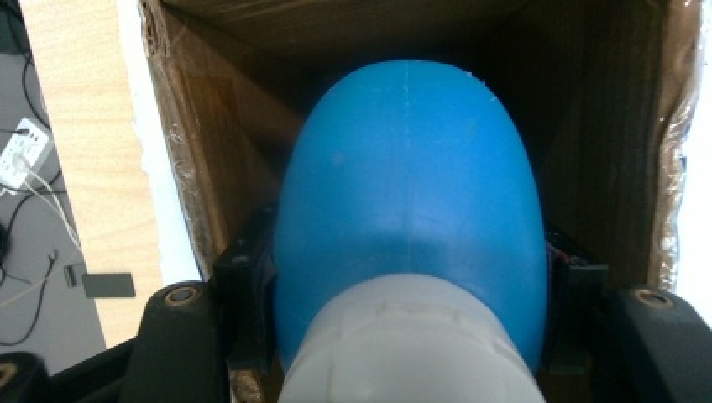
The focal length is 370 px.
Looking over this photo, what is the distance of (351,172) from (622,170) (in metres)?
0.06

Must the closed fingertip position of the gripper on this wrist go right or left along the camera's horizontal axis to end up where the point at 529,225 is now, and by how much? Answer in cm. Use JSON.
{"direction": "right", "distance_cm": 2.7}

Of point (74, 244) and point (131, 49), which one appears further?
point (74, 244)

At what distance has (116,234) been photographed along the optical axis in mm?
293

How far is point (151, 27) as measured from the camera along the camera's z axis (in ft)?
0.23

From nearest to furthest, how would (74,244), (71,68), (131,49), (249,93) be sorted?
(249,93), (131,49), (71,68), (74,244)

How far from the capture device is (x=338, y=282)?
0.245 ft

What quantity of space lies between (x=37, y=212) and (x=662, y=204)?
1.39 m

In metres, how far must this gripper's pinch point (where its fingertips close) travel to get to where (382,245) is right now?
0.04

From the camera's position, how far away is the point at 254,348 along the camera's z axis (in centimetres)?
7.8

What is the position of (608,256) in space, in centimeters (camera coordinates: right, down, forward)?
(4.9, 1.0, 7.0)

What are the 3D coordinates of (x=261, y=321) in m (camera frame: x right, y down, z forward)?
(-0.020, 0.025, 0.077)

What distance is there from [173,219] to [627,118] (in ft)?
0.89

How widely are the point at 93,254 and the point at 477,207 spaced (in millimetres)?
334

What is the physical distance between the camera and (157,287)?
299 millimetres

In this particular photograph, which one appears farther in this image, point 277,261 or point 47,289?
point 47,289

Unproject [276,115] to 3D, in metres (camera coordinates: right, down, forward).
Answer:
(-0.029, -0.032, 0.133)

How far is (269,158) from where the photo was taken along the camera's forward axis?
0.409 ft

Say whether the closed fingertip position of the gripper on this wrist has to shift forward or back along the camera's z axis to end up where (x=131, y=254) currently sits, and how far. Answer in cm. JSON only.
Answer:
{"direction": "forward", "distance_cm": 18.2}

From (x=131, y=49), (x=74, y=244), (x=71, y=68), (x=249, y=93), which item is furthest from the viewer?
(x=74, y=244)

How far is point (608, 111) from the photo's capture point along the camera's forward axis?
82mm

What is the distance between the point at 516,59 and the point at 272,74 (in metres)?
0.09

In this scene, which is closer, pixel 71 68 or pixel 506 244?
pixel 506 244

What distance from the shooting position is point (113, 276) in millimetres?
301

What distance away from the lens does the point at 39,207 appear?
3.423ft

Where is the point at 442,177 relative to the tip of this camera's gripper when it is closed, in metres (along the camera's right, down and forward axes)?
(0.008, -0.013, -0.039)
